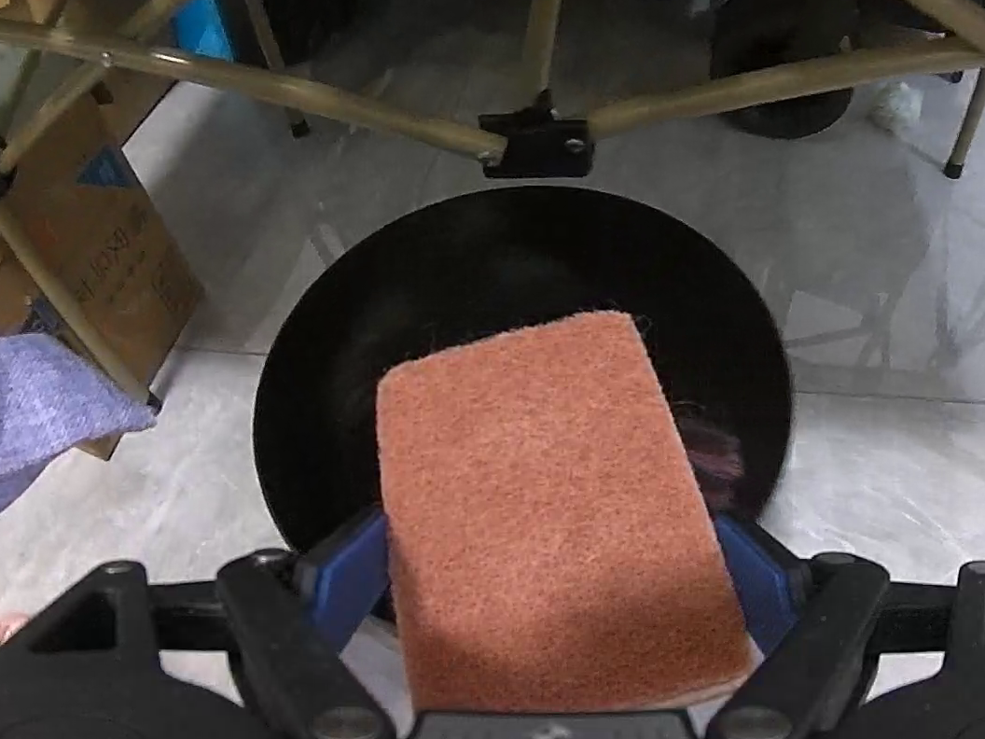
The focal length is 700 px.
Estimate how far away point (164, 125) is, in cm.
90.3
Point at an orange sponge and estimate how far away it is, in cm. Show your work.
Position in the image: (561, 576)
Edge pixels: (392, 568), (698, 490)
Size in pixels = sqrt((698 - 392)^2 + (568 - 490)^2) = 316 px
True size ≈ 6.1 cm
Distance = focal length * true size / size in pixels = 700 * 6.1 / 316 = 13.5 cm
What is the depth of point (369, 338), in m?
0.344
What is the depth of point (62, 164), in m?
0.451
